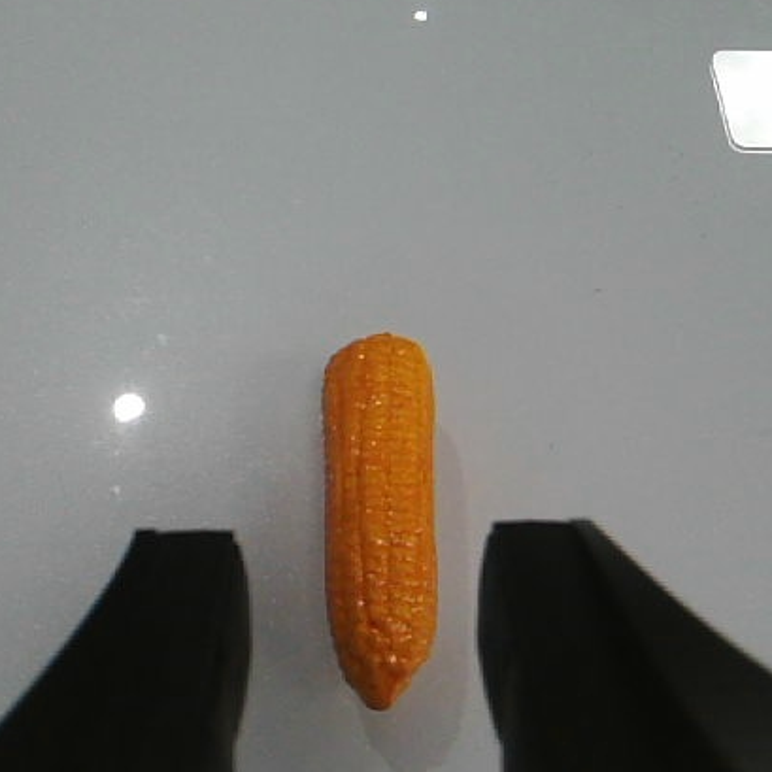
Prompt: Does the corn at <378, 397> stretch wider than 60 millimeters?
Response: No.

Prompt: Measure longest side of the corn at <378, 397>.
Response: It comes to about 13.3 centimeters.

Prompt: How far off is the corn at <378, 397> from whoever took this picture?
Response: It's roughly 34.3 centimeters from the lens.

